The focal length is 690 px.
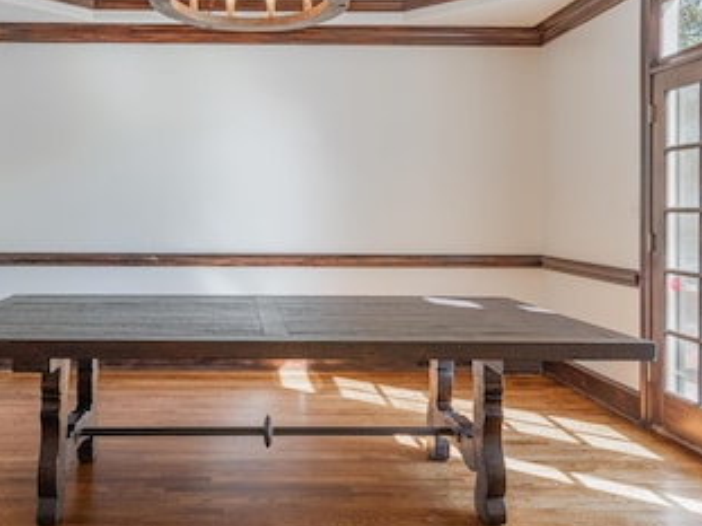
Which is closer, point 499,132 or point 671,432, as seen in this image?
point 671,432

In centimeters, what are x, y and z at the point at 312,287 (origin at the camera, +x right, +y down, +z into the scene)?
(-33, 18, 543)

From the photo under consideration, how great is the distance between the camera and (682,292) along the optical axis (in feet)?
13.3

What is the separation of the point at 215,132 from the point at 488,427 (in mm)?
3256

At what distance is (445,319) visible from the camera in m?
3.06

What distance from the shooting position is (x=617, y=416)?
4487 millimetres

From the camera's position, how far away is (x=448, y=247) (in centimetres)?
558

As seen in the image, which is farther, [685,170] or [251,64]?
[251,64]

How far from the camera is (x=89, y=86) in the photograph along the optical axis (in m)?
5.04

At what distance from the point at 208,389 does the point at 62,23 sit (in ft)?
9.72

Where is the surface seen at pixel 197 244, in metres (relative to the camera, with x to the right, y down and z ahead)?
(-1.22, -0.15, 5.27)

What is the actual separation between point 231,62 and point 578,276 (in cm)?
297

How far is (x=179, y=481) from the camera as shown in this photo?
310cm

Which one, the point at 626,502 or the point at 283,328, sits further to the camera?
the point at 626,502

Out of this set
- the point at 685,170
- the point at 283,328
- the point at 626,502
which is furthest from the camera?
the point at 685,170

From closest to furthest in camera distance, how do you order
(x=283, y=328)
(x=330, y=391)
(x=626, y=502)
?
(x=283, y=328) → (x=626, y=502) → (x=330, y=391)

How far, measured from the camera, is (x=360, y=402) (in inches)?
177

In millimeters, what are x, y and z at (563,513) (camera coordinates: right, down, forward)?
(828, 1001, 3036)

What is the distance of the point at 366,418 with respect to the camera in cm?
417

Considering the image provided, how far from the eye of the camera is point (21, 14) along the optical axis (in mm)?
4596

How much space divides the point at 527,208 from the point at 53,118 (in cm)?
378

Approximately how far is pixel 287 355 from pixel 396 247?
3185 millimetres

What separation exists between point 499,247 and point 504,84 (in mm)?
1271
